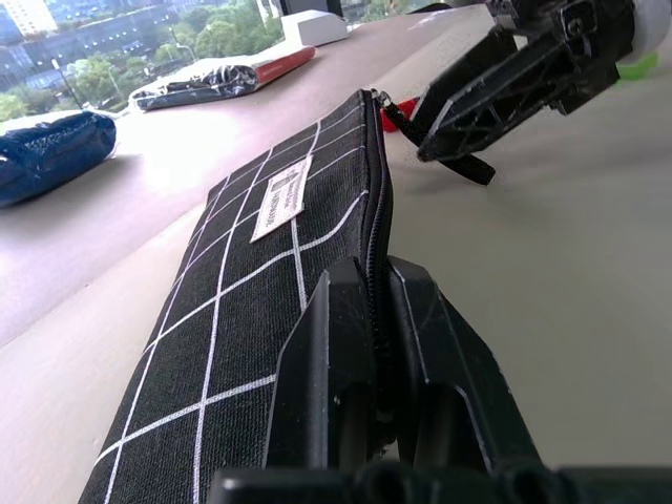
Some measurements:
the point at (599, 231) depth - 15.8 centimeters
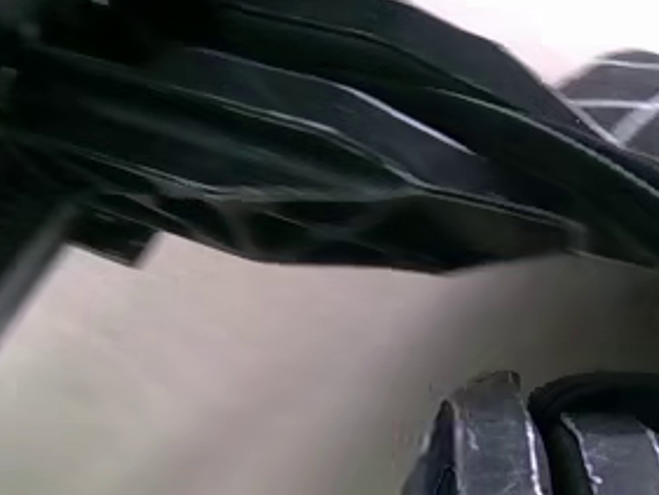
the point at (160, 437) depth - 15.7 centimeters
